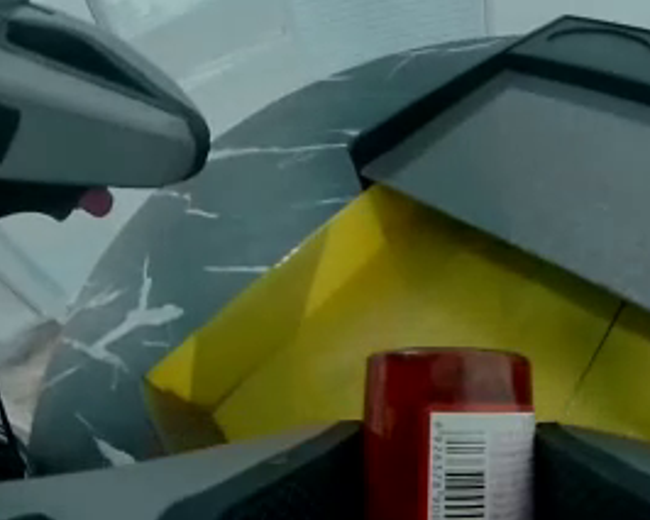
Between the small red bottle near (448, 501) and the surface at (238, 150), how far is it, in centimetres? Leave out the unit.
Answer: 43.7
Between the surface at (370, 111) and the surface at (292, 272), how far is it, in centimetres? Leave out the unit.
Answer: 26.7
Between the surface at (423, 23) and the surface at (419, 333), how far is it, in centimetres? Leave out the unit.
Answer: 111.0
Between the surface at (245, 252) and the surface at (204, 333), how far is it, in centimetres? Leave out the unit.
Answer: 11.8
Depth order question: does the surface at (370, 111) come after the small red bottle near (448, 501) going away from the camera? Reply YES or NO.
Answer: YES
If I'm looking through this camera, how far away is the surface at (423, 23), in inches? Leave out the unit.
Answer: 38.2
